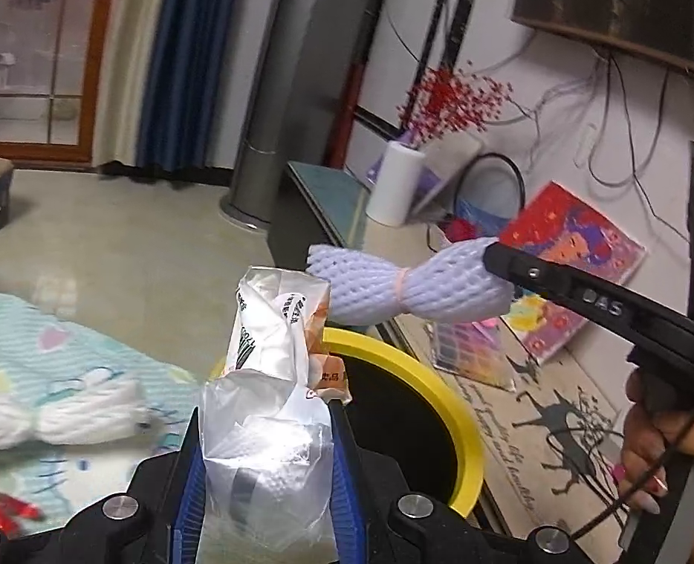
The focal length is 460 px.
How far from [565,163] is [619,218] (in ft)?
0.606

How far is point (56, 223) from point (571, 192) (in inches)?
64.55

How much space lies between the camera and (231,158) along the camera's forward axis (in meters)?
2.104

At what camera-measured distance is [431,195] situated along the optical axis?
46.16 inches

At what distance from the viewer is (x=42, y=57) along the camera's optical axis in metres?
1.683

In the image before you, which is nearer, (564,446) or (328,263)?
(328,263)

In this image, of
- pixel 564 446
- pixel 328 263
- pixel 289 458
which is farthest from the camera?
pixel 564 446

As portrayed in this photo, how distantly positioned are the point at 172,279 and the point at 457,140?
0.958 m

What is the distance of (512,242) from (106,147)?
1738 mm

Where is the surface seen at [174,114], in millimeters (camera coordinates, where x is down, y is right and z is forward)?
(-725, -704, 1757)

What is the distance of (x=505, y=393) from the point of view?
657mm

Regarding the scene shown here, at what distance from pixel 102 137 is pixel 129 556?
2.103m

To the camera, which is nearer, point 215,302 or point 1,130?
point 215,302

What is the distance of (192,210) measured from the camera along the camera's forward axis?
72.79 inches

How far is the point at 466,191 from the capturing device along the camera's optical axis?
1.167m

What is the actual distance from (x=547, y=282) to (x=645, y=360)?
2.46 inches

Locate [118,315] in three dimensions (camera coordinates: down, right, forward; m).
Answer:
(0.087, -0.626, 1.148)

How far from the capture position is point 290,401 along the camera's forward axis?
109mm

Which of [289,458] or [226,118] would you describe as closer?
[289,458]

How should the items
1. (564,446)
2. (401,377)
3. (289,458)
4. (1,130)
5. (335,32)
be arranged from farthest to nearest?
(1,130) → (335,32) → (564,446) → (401,377) → (289,458)

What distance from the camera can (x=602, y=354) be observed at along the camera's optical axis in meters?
0.785

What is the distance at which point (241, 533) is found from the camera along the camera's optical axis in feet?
0.318

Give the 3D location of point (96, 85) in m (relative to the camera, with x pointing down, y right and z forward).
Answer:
(-0.980, -1.150, 1.813)
